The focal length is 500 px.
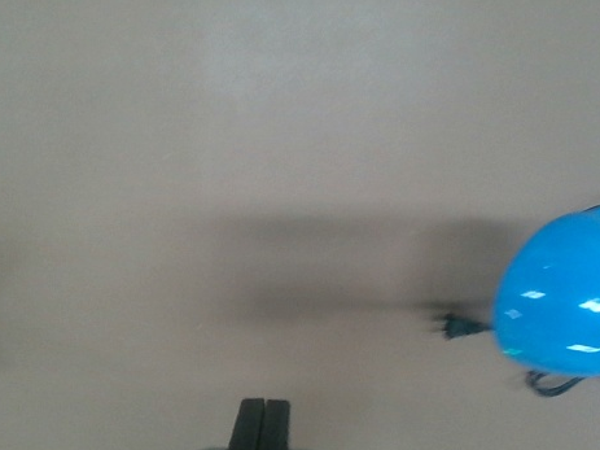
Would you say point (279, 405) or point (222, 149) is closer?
point (279, 405)

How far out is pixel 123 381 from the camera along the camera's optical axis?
578 millimetres

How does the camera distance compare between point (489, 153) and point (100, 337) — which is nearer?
point (489, 153)

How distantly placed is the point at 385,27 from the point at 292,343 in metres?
0.34

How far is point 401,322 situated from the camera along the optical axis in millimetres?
550

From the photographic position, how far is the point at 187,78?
50.4cm

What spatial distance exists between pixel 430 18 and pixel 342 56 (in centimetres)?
9.0

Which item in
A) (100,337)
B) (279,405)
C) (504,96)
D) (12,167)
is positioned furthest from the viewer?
(100,337)

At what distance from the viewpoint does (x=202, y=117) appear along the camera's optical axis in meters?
0.51

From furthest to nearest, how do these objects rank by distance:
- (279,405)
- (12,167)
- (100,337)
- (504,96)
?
(100,337)
(12,167)
(504,96)
(279,405)

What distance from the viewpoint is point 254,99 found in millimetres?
506

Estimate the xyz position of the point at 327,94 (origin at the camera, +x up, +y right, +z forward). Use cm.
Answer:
(12.9, 2.7, 50.2)

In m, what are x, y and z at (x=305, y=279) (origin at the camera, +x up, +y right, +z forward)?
(-0.059, 0.005, 0.544)

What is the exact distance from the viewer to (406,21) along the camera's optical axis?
1.594 ft

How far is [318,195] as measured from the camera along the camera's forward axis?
20.62 inches

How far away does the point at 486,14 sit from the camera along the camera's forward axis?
18.97 inches

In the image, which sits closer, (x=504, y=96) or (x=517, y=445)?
(x=504, y=96)

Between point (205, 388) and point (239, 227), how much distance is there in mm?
198

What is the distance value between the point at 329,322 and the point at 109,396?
0.28m

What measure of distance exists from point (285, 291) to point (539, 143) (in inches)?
11.89

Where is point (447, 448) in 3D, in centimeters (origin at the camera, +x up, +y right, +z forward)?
(-26.5, 17.6, 58.2)

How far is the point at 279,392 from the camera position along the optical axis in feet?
1.88

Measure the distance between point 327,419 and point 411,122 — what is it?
13.70 inches
